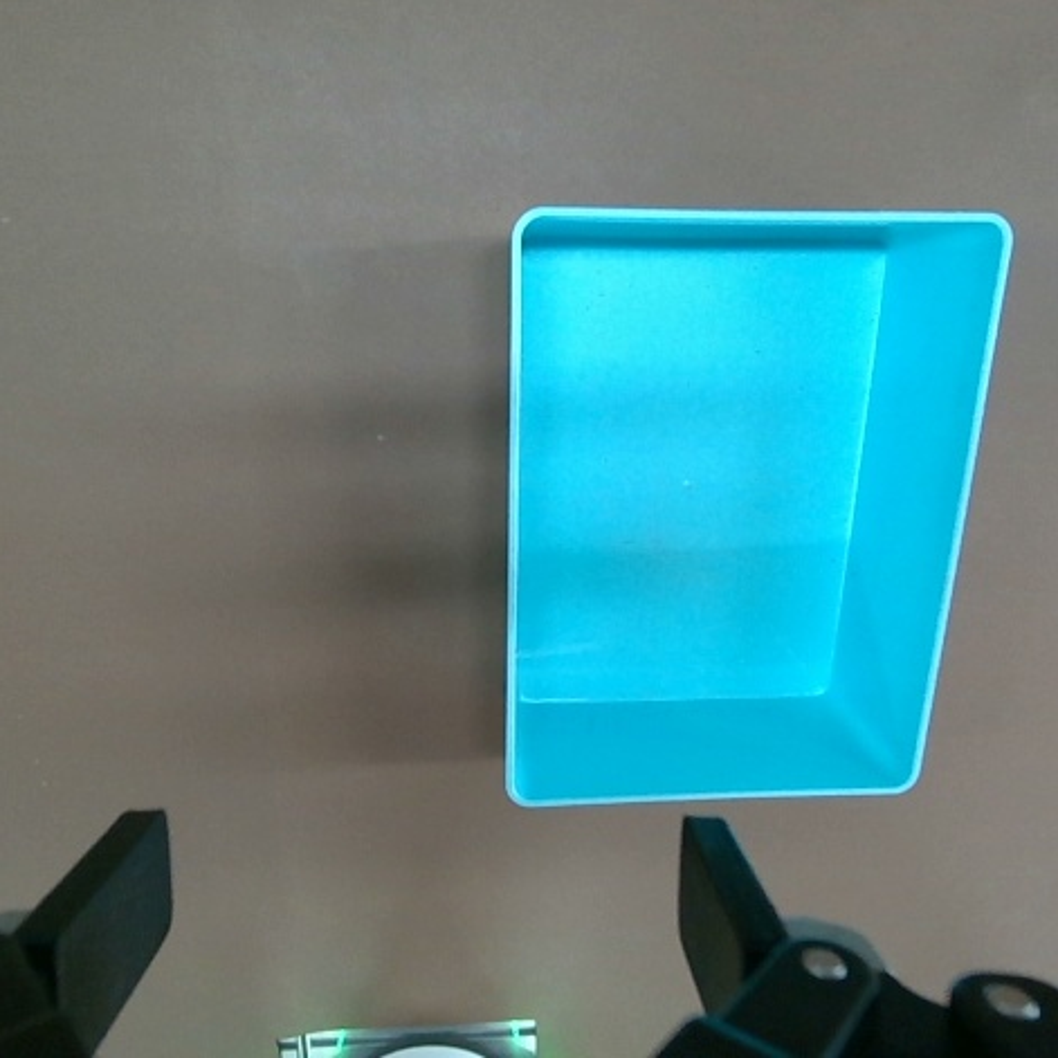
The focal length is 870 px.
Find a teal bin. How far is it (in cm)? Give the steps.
Position in the image: (746, 389)
Endpoints: (511, 504), (965, 511)
Size in pixels = √((965 - 511)² + (511 - 504)²) = 454 px
True size ≈ 25.2 cm
Depth = focal length · true size / size in pixels = 870 · 25.2 / 454 = 48.3 cm
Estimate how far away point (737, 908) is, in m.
0.118
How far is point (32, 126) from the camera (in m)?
0.464
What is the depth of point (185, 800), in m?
0.593
